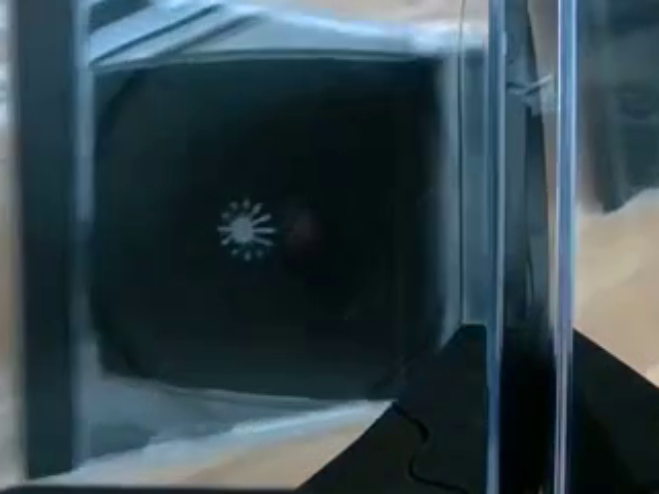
Along the viewing direction, how far away is the surface at (386, 326), in centimeters?
=> 22.7 cm
Between the surface at (68, 39) and the surface at (15, 103), what's the distance, in centimeters?
=> 2.1 cm
Give me the direct distance from the surface at (284, 449) to the surface at (386, 326). Answer in centimeters.
=> 5.2 cm
Which one is farther, camera-wise: the surface at (362, 247) or the surface at (612, 87)?
=> the surface at (612, 87)
So how far away from us is the surface at (298, 335) in this picture, in centimeters?
=> 21.5 cm
